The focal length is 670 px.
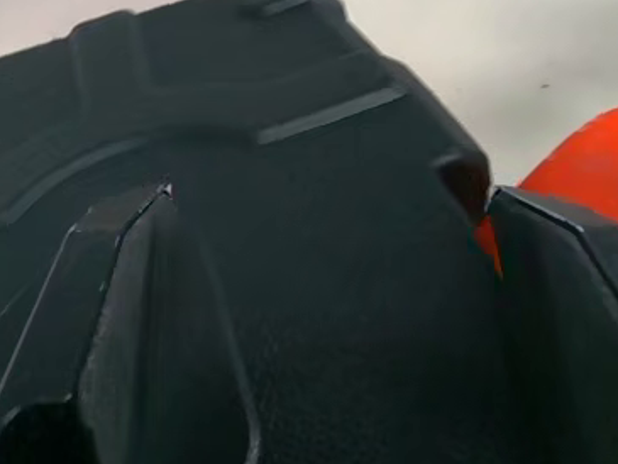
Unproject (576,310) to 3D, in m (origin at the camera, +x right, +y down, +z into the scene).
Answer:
(0.030, 0.009, 0.077)

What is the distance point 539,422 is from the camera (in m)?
0.088

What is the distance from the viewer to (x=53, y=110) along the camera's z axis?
15.5cm

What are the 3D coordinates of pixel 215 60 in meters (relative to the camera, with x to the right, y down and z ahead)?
(-0.023, -0.042, 0.159)

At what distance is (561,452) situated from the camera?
82mm

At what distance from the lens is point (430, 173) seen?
4.76 inches

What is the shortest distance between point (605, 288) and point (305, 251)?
4.9 centimetres

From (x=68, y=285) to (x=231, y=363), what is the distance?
0.109 feet

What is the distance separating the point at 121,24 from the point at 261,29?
4.5 cm

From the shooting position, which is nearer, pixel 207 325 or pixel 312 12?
pixel 207 325

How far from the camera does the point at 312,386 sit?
0.094m

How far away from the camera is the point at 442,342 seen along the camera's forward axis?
3.76 inches

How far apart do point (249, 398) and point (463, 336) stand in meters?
0.031

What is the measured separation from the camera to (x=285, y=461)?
89mm

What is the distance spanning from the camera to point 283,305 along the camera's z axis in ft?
0.336

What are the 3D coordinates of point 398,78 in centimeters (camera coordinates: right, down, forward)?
(1.9, -3.3, 14.1)

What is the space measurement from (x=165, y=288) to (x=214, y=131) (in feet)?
0.151

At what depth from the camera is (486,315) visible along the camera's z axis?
9.9 centimetres

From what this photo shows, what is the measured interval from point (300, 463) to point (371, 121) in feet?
0.229

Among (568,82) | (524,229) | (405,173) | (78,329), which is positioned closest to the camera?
(78,329)

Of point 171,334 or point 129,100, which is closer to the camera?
point 171,334

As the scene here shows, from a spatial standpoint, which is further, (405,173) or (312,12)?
(312,12)

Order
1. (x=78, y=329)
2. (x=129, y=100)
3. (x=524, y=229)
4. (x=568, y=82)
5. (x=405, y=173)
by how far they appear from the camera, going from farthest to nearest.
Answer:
(x=568, y=82)
(x=129, y=100)
(x=405, y=173)
(x=524, y=229)
(x=78, y=329)
